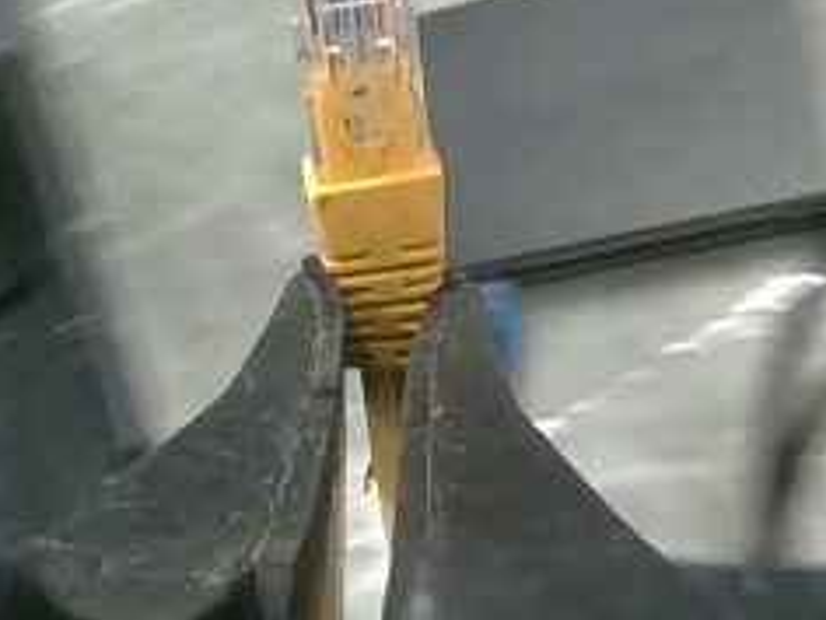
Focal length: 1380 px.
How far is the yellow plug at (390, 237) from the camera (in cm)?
13.1
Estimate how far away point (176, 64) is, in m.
0.549
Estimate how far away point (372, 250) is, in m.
0.137
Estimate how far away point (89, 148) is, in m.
0.545
